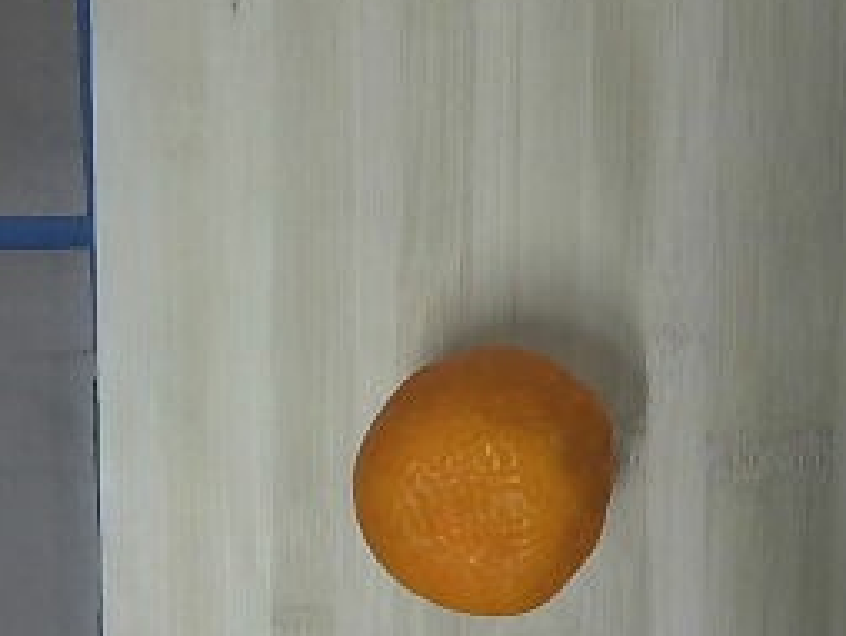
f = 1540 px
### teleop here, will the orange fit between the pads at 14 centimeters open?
yes

